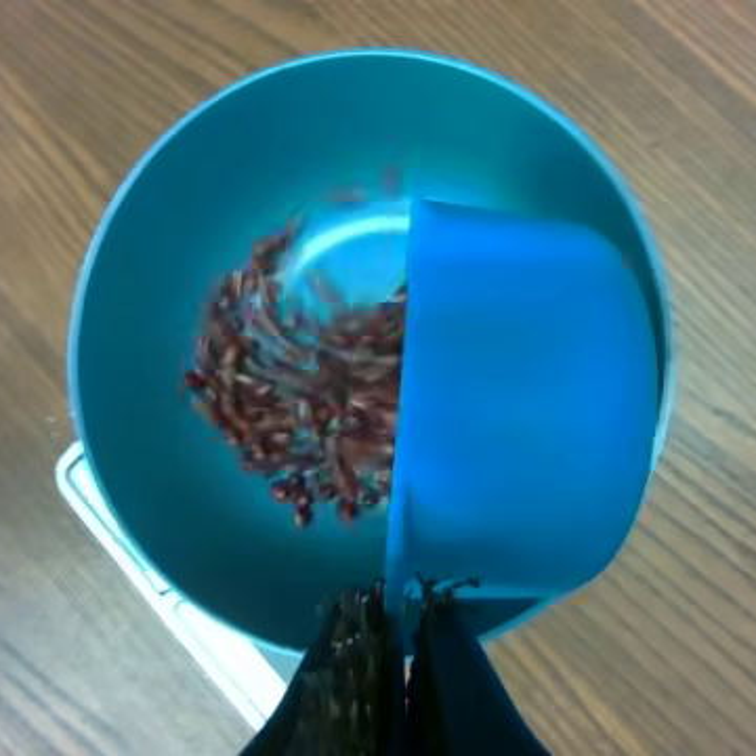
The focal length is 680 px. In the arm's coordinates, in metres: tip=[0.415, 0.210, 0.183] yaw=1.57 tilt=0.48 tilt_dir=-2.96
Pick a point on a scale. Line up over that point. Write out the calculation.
Scale: pixel (248, 670)
Where the gripper would land: (459, 480)
Gap right in the image: about -0.084 m
Gap up in the image: about -0.076 m
Image right, in the arm's axes = (cos(yaw), sin(yaw)) = (cos(1.57), sin(1.57)) = (0.001, 1.000)
Image up, in the arm's axes = (-sin(yaw), cos(yaw)) = (-1.000, 0.001)
Move = gap right * image right + gap up * image up = -0.084 * (0.001, 1.000) + (-0.076) * (-1.000, 0.001) = (0.076, -0.084) m
New position = tip + move = (0.415, 0.210) + (0.076, -0.084) = (0.491, 0.126) m
Length of the move = sqrt(0.076^2 + (-0.084)^2) = 0.113 m
Lined up to begin with (within 0.02 m)? 0.113 >= 0.02, so no
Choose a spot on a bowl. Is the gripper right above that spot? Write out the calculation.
Bowl: pixel (351, 116)
Where the gripper would land: (459, 480)
Gap right in the image: about -0.030 m
Gap up in the image: about 0.119 m
Image right, in the arm's axes = (cos(yaw), sin(yaw)) = (cos(1.57), sin(1.57)) = (0.001, 1.000)
Image up, in the arm's axes = (-sin(yaw), cos(yaw)) = (-1.000, 0.001)
Move = gap right * image right + gap up * image up = -0.030 * (0.001, 1.000) + 0.119 * (-1.000, 0.001) = (-0.119, -0.030) m
New position = tip + move = (0.415, 0.210) + (-0.119, -0.030) = (0.296, 0.180) m
Length of the move = sqrt((-0.119)^2 + (-0.030)^2) = 0.123 m
Lined up (within 0.02 m)? 0.123 >= 0.02, so no
